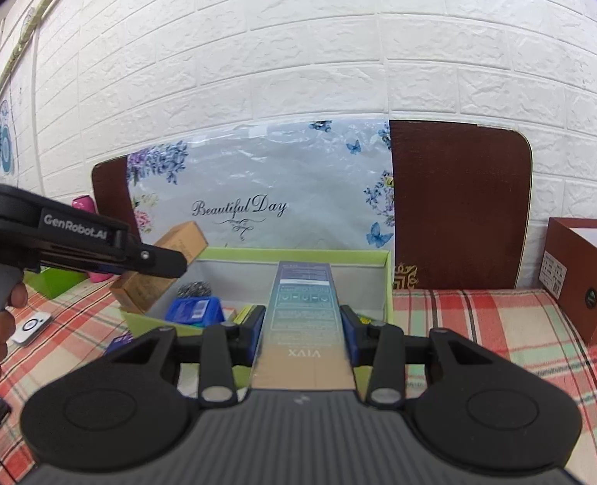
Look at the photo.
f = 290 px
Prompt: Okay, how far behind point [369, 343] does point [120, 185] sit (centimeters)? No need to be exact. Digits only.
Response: 42

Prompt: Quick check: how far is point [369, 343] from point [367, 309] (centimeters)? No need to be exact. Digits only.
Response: 28

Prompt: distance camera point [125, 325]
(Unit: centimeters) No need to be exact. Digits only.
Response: 37

